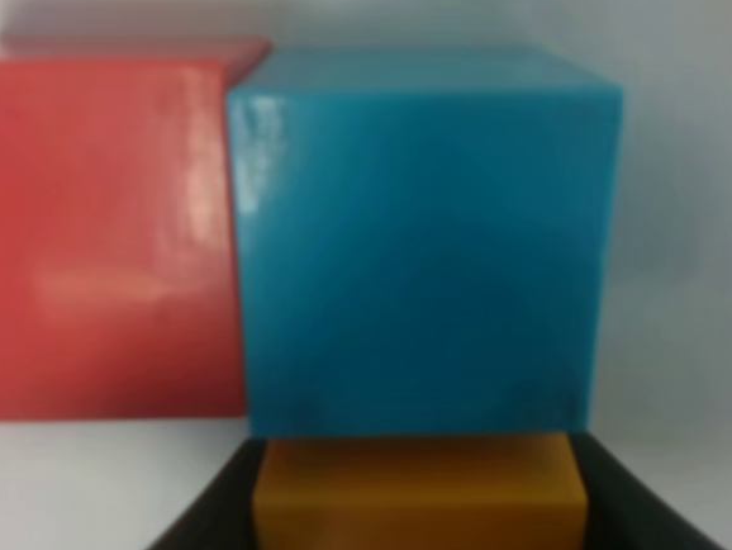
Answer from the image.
Give the depth of the loose cyan cube at [418, 238] relative to the camera. Use mm. Roughly is fine.
Answer:
Around 82 millimetres
I want to know how far the spot at pixel [533, 118] is from the camera. Use mm. Roughly is fine.
Answer:
Around 78 millimetres
Now find how far the loose cyan cube at [418, 238] is from the loose red cube at [100, 227]. Use mm. Roughly is fine.
Answer:
Around 35 millimetres
What is the distance between the orange cube at [418, 512] and the spot at pixel [271, 228], measured point to point? Use mm. Roughly is fine.
Answer:
Around 42 millimetres
The orange cube at [418, 512] — depth? Use mm. Roughly is fine.
Answer:
Around 98 millimetres
How much farther into the scene does the spot at pixel [185, 463] lie than the loose red cube at [100, 227]? Use mm. Roughly is fine.
Answer:
Around 55 millimetres
The spot at pixel [271, 228] closer than 100 millimetres to the lens? Write 1 for yes and 0 for no.
Answer:
1
Compared with the spot at pixel [542, 461], is the spot at pixel [113, 450] closer to the camera? Write 1 for yes and 0 for no.
Answer:
0
